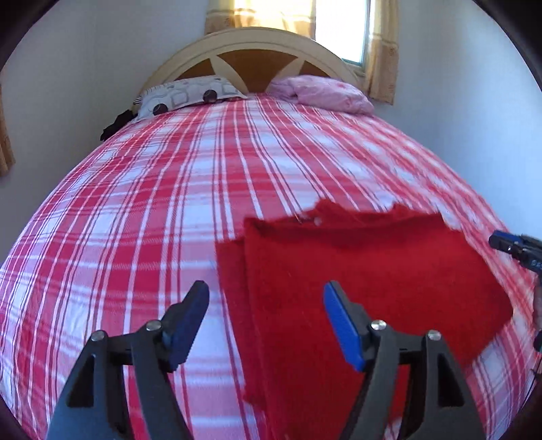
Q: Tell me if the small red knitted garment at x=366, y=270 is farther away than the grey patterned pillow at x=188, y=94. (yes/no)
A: no
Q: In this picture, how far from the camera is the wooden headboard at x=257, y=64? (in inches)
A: 43.9 inches
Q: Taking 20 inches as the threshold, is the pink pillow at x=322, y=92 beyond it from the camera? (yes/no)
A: yes
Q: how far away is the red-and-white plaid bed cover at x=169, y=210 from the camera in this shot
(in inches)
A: 11.2 inches
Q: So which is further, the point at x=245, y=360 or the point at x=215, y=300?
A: the point at x=215, y=300
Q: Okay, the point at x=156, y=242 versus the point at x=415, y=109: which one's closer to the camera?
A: the point at x=156, y=242
